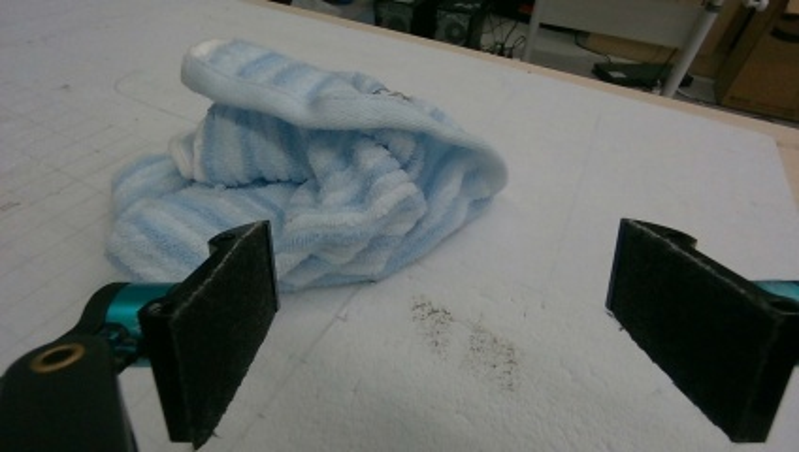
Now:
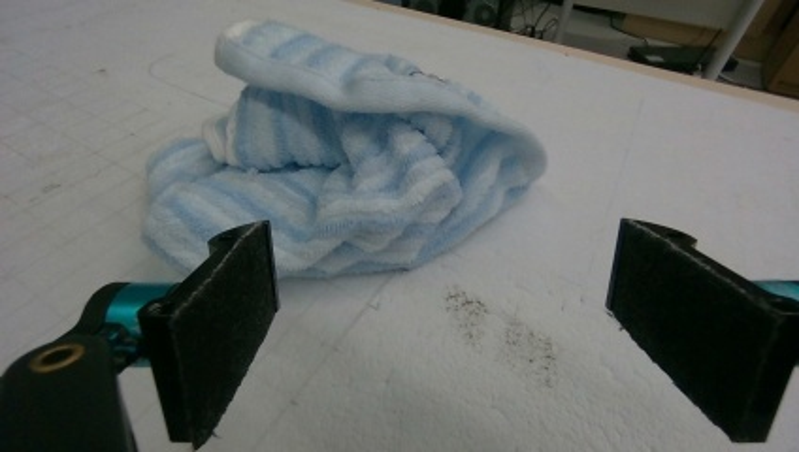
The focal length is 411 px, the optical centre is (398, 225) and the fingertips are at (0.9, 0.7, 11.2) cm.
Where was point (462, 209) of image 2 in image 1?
[427, 221]
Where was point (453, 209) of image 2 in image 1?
[418, 222]
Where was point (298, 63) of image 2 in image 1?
[265, 81]
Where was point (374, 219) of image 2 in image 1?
[339, 232]
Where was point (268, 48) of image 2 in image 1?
[235, 66]
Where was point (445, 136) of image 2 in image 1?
[409, 151]
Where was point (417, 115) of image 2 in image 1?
[380, 131]
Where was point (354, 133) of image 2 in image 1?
[319, 148]
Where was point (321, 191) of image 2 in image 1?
[287, 205]
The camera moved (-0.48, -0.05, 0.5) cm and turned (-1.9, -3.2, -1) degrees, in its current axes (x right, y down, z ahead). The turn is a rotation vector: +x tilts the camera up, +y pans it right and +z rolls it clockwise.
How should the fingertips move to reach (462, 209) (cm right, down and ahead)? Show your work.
Same point in image 1: (427, 221)
Lens distortion: small
Corrected for the turn = (427, 221) rotated by (1.9, 3.2, 1) degrees = (450, 208)
Shift in x = 450 - 462 = -12 px
Pixels from centre = 450 - 398 = 52 px
Depth = (focal length * move right - pixels from centre * move ahead) / shift = (411 * (-0.48) - 52 * 0.5) / (-12) = (-197.28 - 26) / (-12) = -223.28 / (-12) = 18.6 cm
Right of the camera = (x - centre x) * depth / focal length = (462 - 398) * 18.6 / 411 = 2.9 cm
Down from the camera = (y - centre y) * depth / focal length = (209 - 225) * 18.6 / 411 = -0.7 cm
Offset = (right, down, depth) - fingertips = (2.9, -0.7, 18.6) - (0.9, 0.7, 11.2) = (2.0, -1.4, 7.4) cm
If I closed now, would that point be between the fingertips? no
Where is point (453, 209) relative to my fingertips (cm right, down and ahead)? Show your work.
Same point in image 1: (418, 222)
Lens distortion: small
Corrected for the turn = (418, 222) rotated by (1.9, 3.2, 1) degrees = (441, 209)
Shift in x = 441 - 453 = -12 px
Pixels from centre = 441 - 398 = 43 px
Depth = (focal length * move right - pixels from centre * move ahead) / shift = (411 * (-0.48) - 43 * 0.5) / (-12) = (-197.28 - 21.5) / (-12) = -218.78 / (-12) = 18.2 cm
Right of the camera = (x - centre x) * depth / focal length = (453 - 398) * 18.2 / 411 = 2.4 cm
Down from the camera = (y - centre y) * depth / focal length = (209 - 225) * 18.2 / 411 = -0.7 cm
Offset = (right, down, depth) - fingertips = (2.4, -0.7, 18.2) - (0.9, 0.7, 11.2) = (1.5, -1.4, 7.0) cm
If I closed now, would that point be between the fingertips? no
